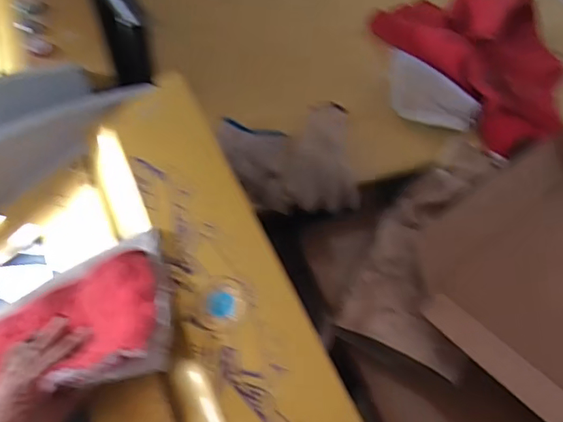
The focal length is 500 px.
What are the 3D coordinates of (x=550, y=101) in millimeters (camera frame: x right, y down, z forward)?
(457, -185, 848)

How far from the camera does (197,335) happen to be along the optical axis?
45.1cm

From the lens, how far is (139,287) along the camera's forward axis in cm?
45.7

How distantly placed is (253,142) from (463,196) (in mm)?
325

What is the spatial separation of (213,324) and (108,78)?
0.374 meters

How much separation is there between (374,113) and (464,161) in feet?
0.584

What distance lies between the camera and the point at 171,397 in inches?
17.34

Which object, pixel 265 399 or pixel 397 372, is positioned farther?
pixel 397 372

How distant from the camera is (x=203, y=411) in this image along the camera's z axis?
0.441 metres

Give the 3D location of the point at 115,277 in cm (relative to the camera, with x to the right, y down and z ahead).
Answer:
(-15.6, 6.3, 47.3)

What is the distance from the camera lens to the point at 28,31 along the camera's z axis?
68.3 cm

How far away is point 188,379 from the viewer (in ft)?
1.463

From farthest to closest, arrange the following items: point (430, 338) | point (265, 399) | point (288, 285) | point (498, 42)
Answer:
point (498, 42), point (430, 338), point (288, 285), point (265, 399)

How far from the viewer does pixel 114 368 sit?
404mm

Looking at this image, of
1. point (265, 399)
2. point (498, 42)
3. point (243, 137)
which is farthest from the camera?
point (498, 42)

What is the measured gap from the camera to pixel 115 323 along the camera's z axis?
46.2cm

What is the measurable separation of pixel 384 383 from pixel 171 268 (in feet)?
1.300

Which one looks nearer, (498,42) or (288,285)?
(288,285)

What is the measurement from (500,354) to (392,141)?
1.180 ft

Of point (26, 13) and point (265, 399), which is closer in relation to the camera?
point (265, 399)

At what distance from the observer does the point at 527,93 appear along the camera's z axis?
0.860 metres

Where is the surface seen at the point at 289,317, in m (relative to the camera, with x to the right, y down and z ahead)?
(0.007, 0.094, 0.443)

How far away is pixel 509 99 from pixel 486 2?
0.186 meters
